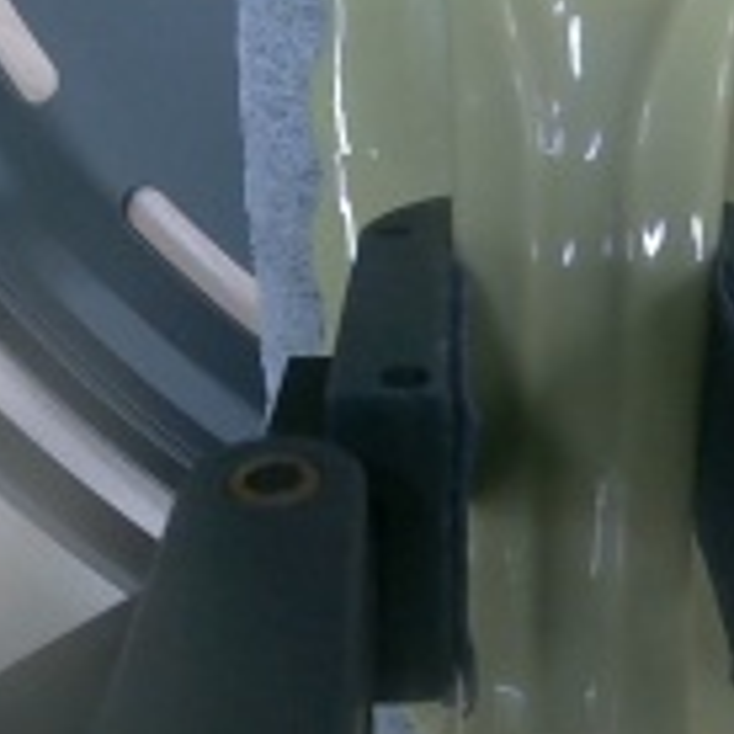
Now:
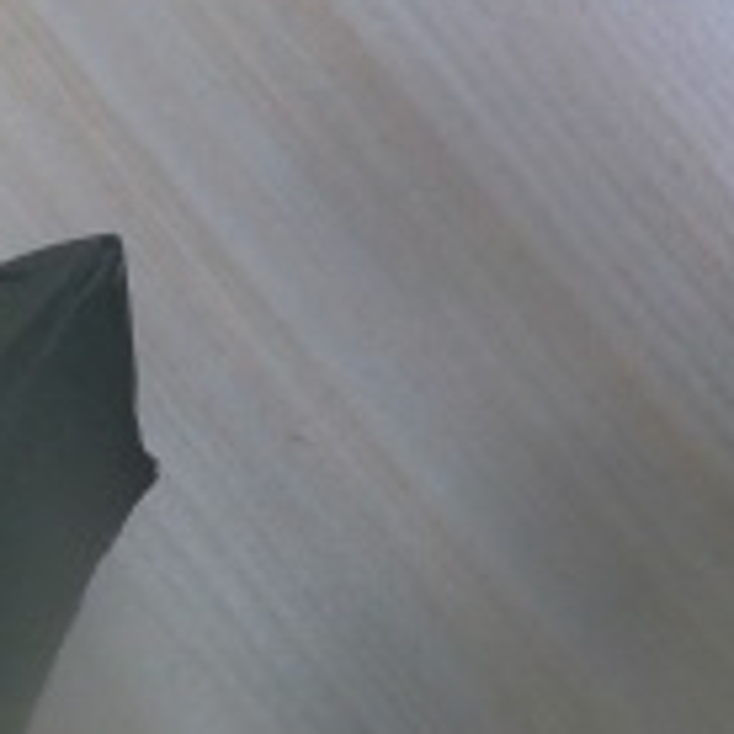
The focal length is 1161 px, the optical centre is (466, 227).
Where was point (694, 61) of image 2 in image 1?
out of view
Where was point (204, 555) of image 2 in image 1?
out of view
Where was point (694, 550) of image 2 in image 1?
out of view
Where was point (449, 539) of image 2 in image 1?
out of view
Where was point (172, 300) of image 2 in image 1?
out of view
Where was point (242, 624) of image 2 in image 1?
out of view
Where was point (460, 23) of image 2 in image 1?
out of view
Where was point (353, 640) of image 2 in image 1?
out of view
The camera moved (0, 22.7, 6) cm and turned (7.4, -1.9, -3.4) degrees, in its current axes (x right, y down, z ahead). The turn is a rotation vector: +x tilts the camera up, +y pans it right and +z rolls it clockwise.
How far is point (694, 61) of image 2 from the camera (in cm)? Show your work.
Match in image 1: out of view, so can't triangulate
Depth ≈ 12.9 cm
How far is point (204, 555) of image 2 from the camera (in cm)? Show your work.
Match in image 1: out of view, so can't triangulate
Depth ≈ 14.0 cm
